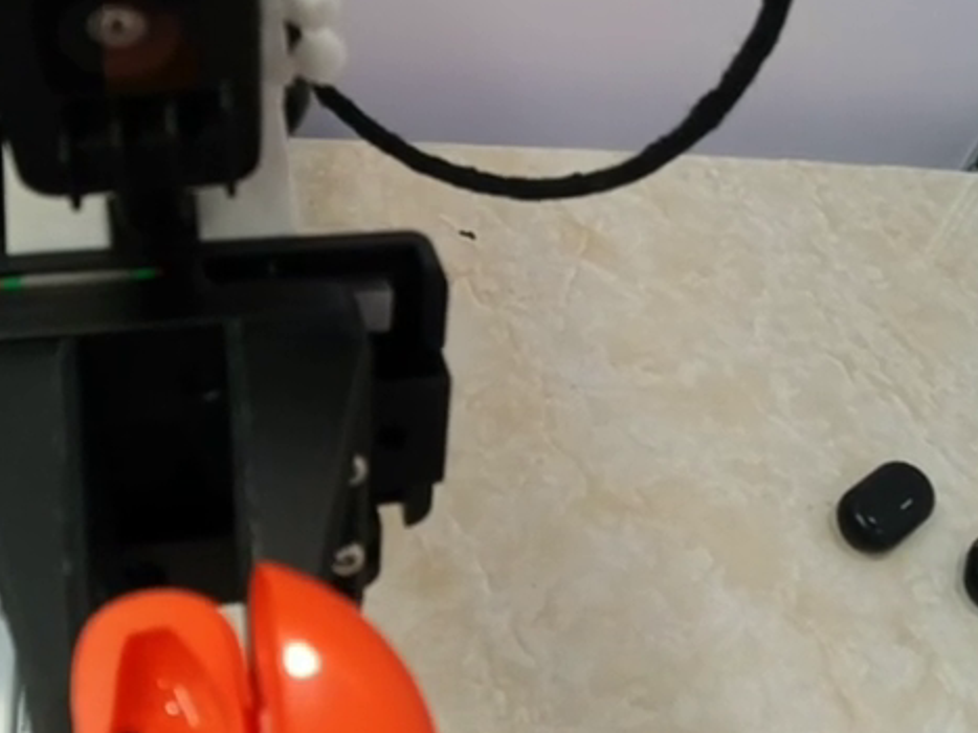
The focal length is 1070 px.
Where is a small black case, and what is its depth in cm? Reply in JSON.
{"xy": [888, 503], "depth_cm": 53.6}
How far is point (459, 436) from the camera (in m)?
0.553
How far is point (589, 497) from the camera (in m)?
0.539
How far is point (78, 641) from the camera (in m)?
0.130
